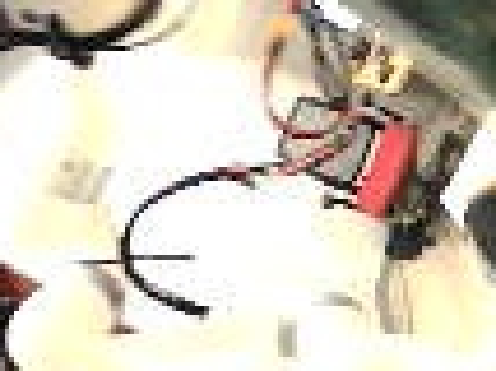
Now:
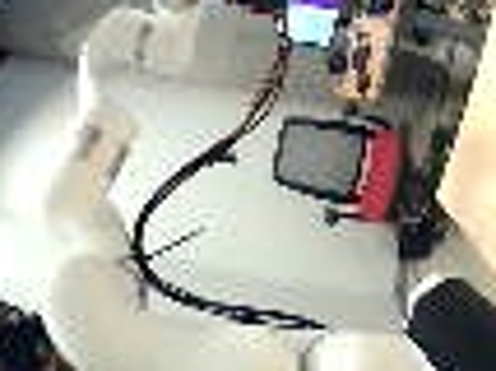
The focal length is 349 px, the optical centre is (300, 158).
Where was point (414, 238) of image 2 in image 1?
[405, 239]
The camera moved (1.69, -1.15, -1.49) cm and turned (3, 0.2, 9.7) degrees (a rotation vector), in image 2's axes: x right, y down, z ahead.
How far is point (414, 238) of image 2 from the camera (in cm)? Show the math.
Same point in image 1: (405, 239)
Lens distortion: too large to triangulate
Estimated depth: about 217.1 cm
